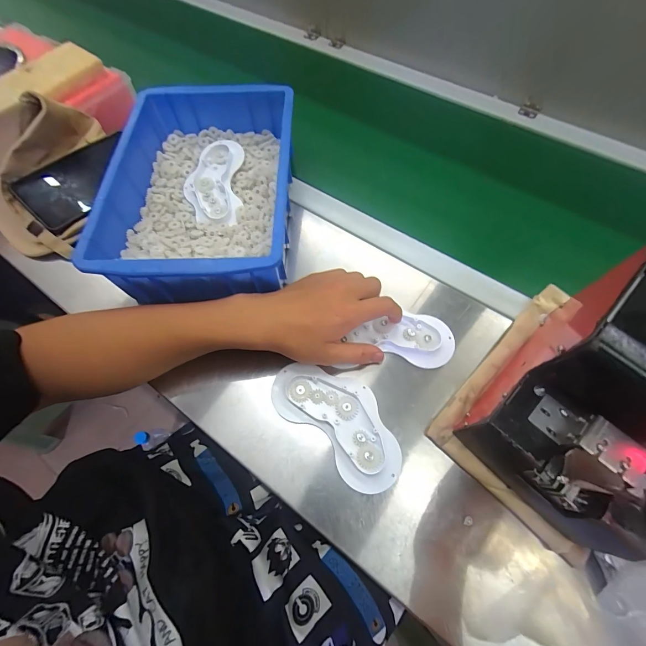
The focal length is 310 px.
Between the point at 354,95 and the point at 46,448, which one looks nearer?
the point at 354,95

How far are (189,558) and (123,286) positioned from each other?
11.82 inches

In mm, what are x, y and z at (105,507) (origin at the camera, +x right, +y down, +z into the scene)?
(-238, 202, 341)

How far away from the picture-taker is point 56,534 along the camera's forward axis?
0.27m

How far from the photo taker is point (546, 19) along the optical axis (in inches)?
21.37

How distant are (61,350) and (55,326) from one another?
29 millimetres

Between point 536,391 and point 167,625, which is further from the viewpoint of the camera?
point 167,625

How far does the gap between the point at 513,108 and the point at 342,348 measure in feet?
1.79

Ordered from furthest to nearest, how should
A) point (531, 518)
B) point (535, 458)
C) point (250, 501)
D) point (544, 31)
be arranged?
1. point (544, 31)
2. point (250, 501)
3. point (531, 518)
4. point (535, 458)

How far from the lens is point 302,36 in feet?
2.18

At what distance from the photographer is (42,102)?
0.39m

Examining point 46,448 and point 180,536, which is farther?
point 46,448

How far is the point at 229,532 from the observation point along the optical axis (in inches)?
14.07

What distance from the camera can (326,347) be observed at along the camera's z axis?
303 millimetres

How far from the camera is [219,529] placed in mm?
357

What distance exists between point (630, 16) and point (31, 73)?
3.330ft

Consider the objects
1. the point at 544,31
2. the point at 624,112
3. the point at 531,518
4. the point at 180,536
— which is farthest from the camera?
the point at 624,112

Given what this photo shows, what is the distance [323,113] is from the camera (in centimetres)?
54.2

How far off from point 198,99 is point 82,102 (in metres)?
0.20

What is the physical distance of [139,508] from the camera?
1.140ft

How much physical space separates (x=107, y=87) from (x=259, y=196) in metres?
0.34

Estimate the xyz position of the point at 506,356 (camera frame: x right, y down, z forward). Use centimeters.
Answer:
(19.1, 3.5, 32.4)

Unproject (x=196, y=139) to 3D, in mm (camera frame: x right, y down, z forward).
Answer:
(-187, -272, 461)
